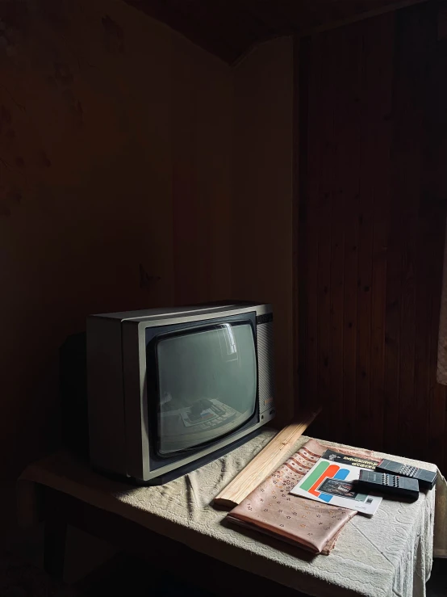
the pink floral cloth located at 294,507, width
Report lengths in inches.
Approx. 10.7in.
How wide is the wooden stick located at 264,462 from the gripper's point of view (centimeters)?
Approx. 6.6cm.
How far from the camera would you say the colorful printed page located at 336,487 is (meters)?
Approx. 1.795m.
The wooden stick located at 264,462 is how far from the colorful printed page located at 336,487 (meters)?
Approx. 0.225m.
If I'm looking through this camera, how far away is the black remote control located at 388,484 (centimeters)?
Approx. 176.9cm.
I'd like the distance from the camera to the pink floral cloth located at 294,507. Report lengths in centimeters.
Approx. 170.1cm.
